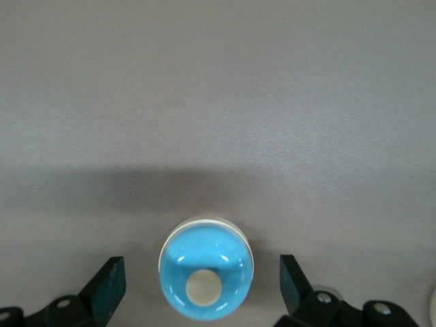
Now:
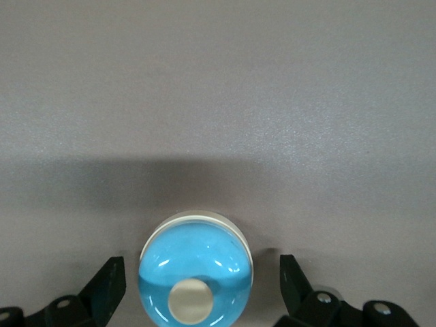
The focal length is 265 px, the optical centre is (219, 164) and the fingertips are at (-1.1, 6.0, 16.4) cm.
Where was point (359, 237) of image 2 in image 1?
[343, 238]
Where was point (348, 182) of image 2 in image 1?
[333, 192]
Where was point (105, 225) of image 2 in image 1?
[119, 225]
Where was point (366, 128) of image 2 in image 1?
[348, 147]
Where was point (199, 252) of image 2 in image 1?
[209, 249]
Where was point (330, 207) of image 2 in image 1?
[317, 213]
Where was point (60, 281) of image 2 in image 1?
[74, 271]
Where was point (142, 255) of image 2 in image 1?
[162, 252]
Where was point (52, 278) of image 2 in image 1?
[67, 269]
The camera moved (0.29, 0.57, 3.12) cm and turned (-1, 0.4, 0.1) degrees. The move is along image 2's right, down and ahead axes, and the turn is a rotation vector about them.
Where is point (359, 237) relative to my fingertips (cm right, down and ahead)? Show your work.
In image 1: (343, 238)
Lens distortion: small
With the camera's turn undone = (343, 238) rotated by (1, -0.4, -0.1) degrees = (340, 233)
Shift in x = 340 - 359 = -19 px
Pixels from centre = 340 - 219 = 121 px
Depth = (focal length · move right - pixels from centre · move ahead) / shift = (265 · 0.29 - 121 · 3.12) / (-19) = (76.85 - 377.52) / (-19) = -300.67 / (-19) = 15.8 cm
Right of the camera = (x - centre x) · depth / focal length = (359 - 219) · 15.8 / 265 = 8.3 cm
Down from the camera = (y - centre y) · depth / focal length = (237 - 164) · 15.8 / 265 = 4.4 cm
From the fingertips = (right, down, depth) - fingertips = (8.3, 4.4, 15.8) - (-1.1, 6.0, 16.4) = (9.4, -1.6, -0.6) cm
Between the fingers? no
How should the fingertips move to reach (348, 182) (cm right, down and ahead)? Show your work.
In image 1: (333, 192)
Lens distortion: small
With the camera's turn undone = (333, 192) rotated by (1, -0.4, -0.1) degrees = (331, 187)
Shift in x = 331 - 348 = -17 px
Pixels from centre = 331 - 219 = 112 px
Depth = (focal length · move right - pixels from centre · move ahead) / shift = (265 · 0.29 - 112 · 3.12) / (-17) = (76.85 - 349.44) / (-17) = -272.59 / (-17) = 16.0 cm
Right of the camera = (x - centre x) · depth / focal length = (348 - 219) · 16.0 / 265 = 7.8 cm
Down from the camera = (y - centre y) · depth / focal length = (182 - 164) · 16.0 / 265 = 1.1 cm
From the fingertips = (right, down, depth) - fingertips = (7.8, 1.1, 16.0) - (-1.1, 6.0, 16.4) = (8.9, -4.9, -0.4) cm
Between the fingers? no
